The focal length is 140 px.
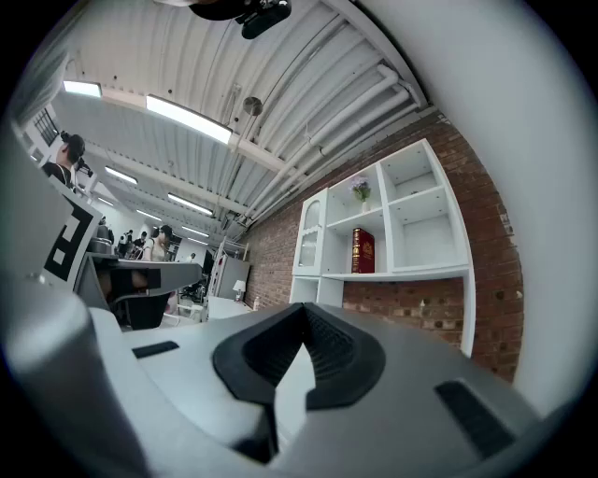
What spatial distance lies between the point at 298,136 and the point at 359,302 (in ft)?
6.31

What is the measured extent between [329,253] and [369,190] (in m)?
0.47

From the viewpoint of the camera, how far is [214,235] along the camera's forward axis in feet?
15.77

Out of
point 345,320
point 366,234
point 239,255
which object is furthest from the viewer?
point 239,255

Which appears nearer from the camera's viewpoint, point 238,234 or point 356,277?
point 356,277

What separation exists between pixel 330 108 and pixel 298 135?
1.739 feet

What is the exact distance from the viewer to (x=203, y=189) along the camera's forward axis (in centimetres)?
305.8

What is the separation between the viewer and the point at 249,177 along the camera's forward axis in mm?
2518

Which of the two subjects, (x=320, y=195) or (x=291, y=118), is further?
(x=291, y=118)

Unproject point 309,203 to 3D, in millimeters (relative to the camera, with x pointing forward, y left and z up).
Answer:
(1148, -70, 275)

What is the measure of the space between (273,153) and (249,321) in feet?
7.47

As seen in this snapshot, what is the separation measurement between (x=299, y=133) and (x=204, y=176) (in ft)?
7.73

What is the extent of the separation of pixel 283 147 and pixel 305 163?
17.36 inches

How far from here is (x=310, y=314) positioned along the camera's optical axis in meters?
0.10

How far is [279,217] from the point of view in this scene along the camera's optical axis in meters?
2.55

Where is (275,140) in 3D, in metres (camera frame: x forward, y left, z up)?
(1.709, 0.360, 1.319)

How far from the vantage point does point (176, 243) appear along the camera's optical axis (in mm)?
4153

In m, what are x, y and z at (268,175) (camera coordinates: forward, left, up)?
(2.372, 0.584, 1.095)

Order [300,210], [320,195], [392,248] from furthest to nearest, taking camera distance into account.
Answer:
[300,210] → [320,195] → [392,248]

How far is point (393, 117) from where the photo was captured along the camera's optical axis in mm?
840

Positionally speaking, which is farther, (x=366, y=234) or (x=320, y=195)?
(x=320, y=195)

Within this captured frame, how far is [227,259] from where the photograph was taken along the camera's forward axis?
2.63m

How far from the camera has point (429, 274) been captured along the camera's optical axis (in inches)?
16.27
